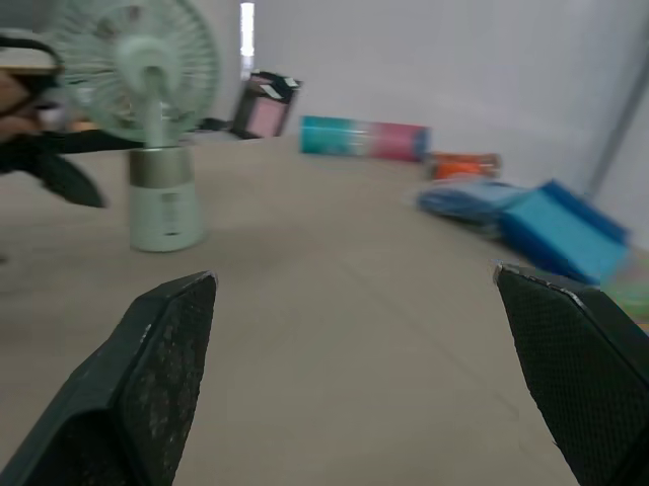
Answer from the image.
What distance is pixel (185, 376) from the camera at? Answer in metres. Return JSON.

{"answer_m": 0.08}

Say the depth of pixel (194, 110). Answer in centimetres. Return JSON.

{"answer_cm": 37}

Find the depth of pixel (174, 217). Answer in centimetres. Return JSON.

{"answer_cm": 37}

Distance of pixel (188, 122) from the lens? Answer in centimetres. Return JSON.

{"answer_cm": 37}

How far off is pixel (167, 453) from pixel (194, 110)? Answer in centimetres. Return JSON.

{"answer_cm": 35}

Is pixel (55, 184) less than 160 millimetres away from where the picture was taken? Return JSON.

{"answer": false}

